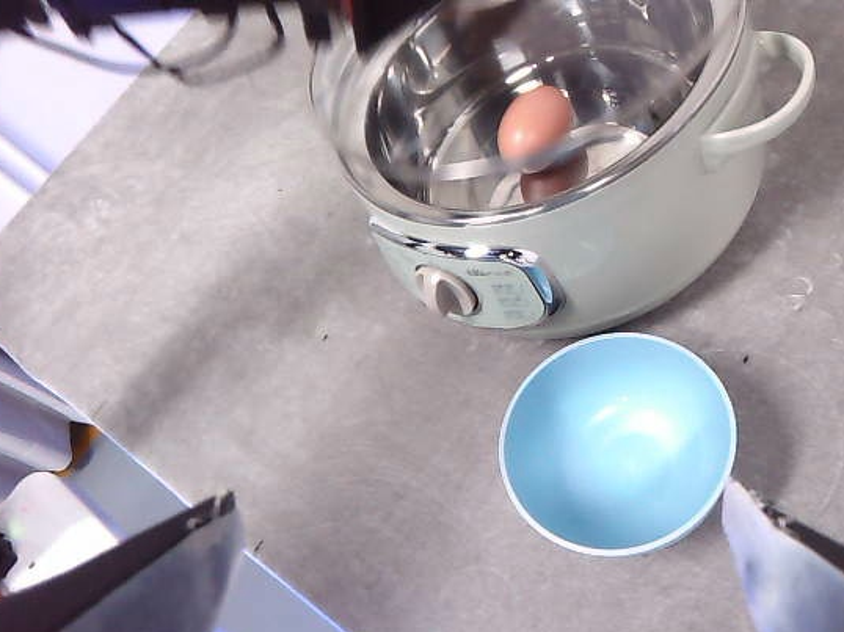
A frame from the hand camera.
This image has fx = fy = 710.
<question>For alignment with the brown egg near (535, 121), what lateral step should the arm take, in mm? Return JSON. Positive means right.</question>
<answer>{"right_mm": 28}</answer>
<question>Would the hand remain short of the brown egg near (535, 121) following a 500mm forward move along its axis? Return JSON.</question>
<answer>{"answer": false}</answer>
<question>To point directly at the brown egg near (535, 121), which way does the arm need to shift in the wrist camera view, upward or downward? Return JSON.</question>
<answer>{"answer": "up"}</answer>
